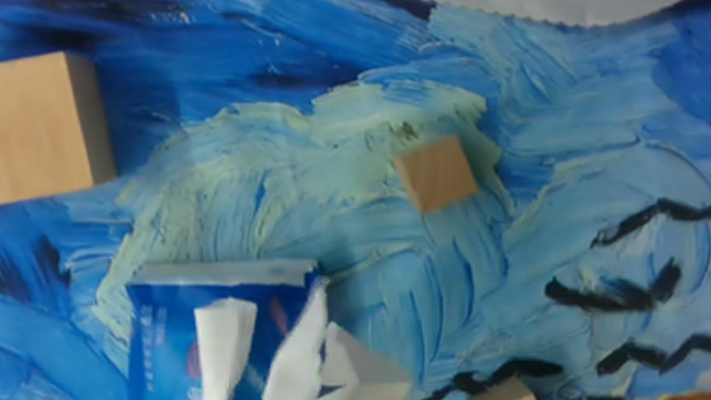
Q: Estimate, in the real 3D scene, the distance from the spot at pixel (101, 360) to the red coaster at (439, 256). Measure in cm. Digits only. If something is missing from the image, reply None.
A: None
Q: Which sits further from the lens, the tissue pack or the spot at pixel (626, 170)? If something is missing from the image, reply None.
A: spot at pixel (626, 170)
Q: Camera distance of the spot at pixel (704, 136) in cm? Digits only.
A: 45.4
